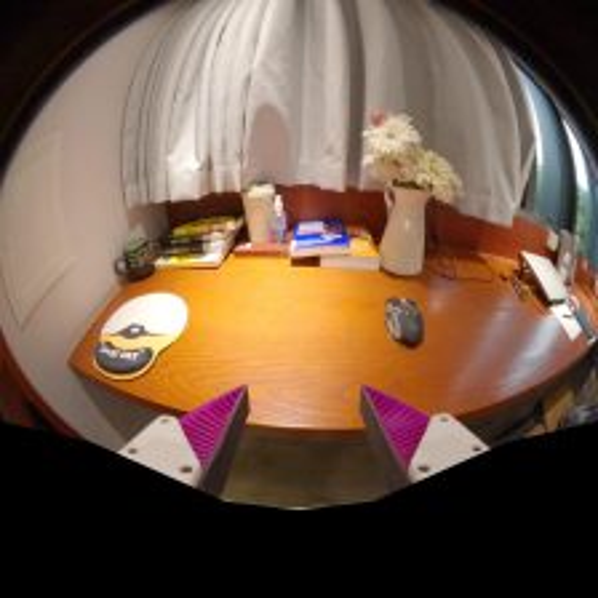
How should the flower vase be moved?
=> Keep it upright, grip gently
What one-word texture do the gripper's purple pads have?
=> Ridged
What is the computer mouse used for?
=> Moving a computer's cursor
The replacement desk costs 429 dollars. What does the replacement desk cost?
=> The replacement desk costs 429 dollars.
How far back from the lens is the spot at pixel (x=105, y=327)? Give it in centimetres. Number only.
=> 39.2
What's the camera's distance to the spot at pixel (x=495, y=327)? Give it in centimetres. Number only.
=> 37.9
